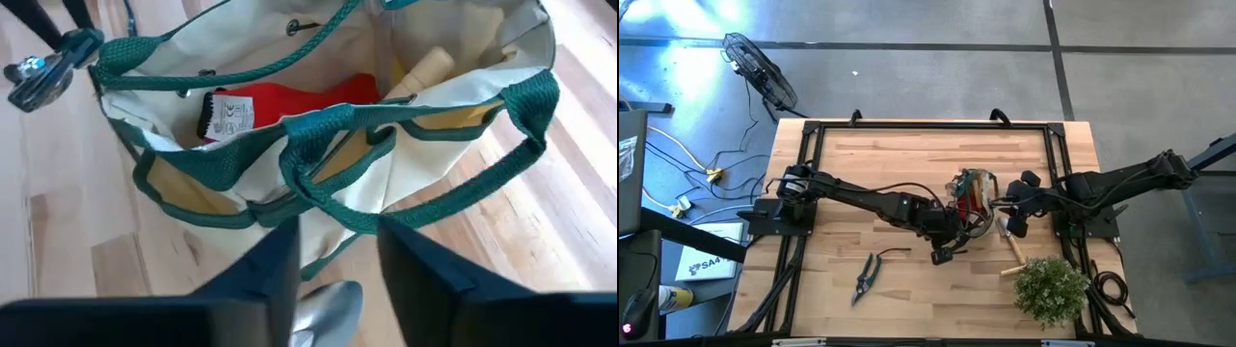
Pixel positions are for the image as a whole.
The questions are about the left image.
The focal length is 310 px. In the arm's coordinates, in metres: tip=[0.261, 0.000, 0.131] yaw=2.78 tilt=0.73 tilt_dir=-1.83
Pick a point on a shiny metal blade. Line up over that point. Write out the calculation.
Shiny metal blade: at (322, 310)
Spot straight below the gripper: (344, 262)
Error right in the image ≈ -0.017 m
Error up in the image ≈ -0.035 m
Image right, in the arm's axes = (cos(yaw), sin(yaw)) = (cos(2.78), sin(2.78)) = (-0.935, 0.354)
Image up, in the arm's axes = (-sin(yaw), cos(yaw)) = (-0.354, -0.935)
Move = error right × image right + error up × image up = -0.017 × (-0.935, 0.354) + (-0.035) × (-0.354, -0.935) = (0.028, 0.027) m
Target = tip + move = (0.261, 0.000) + (0.028, 0.027) = (0.289, 0.027) m
Length of the move = √(0.028² + 0.027²) = 0.039 m
Lined up before the move (within 0.02 m)? 0.039 ≥ 0.02, so no
